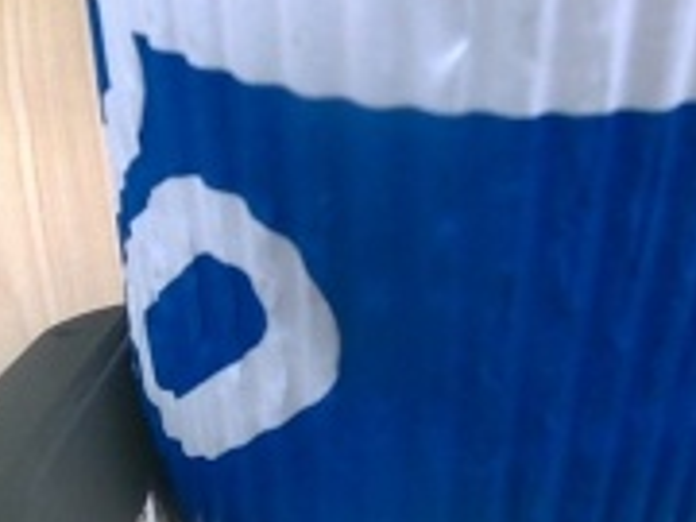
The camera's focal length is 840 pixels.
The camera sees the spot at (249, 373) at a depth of 6 cm.
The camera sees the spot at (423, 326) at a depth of 6 cm.
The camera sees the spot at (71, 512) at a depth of 7 cm.
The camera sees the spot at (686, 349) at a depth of 6 cm.
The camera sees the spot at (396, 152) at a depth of 5 cm.
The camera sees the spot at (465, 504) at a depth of 6 cm.
